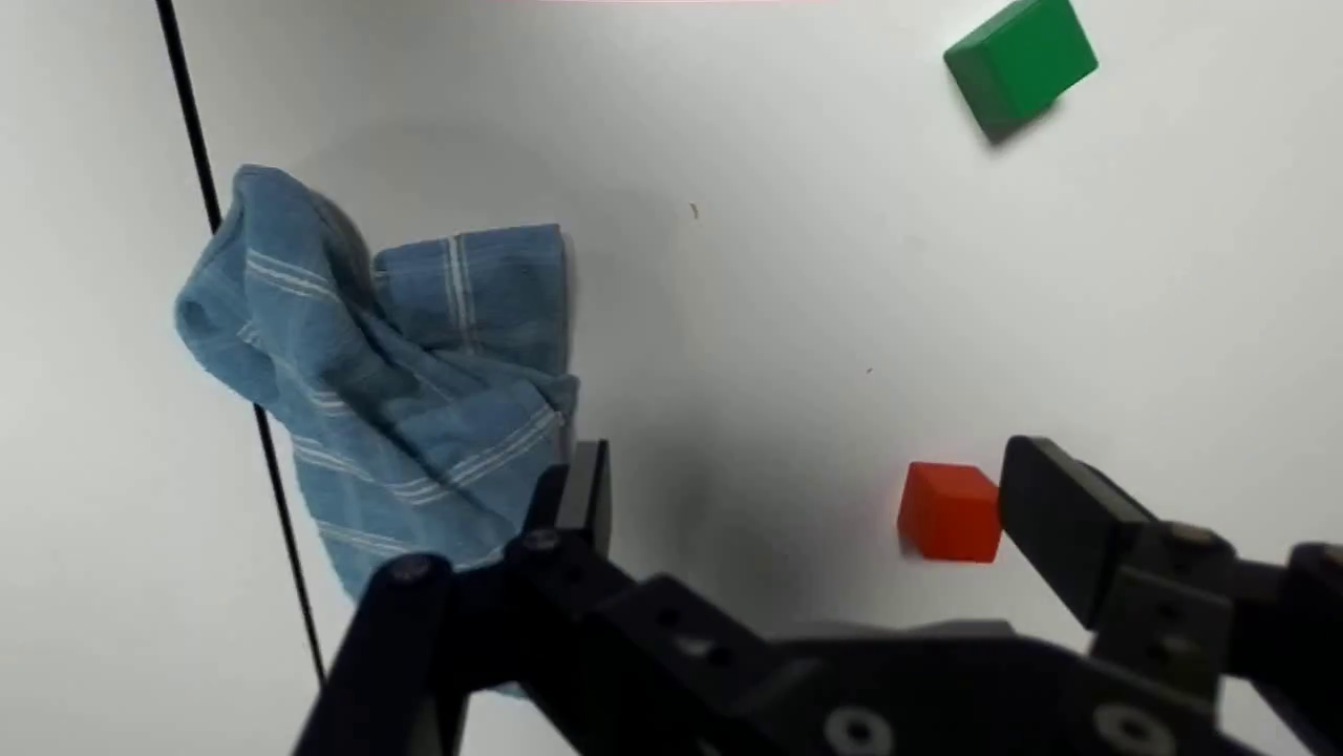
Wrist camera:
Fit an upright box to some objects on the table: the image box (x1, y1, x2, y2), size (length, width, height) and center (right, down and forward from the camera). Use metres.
1. blue striped cloth: [175, 166, 578, 597]; [0.241, 0.214, 0.095]; [-0.158, -0.013, 0.420] m
2. red cube: [897, 462, 1001, 563]; [0.058, 0.054, 0.050]; [0.185, 0.087, 0.493] m

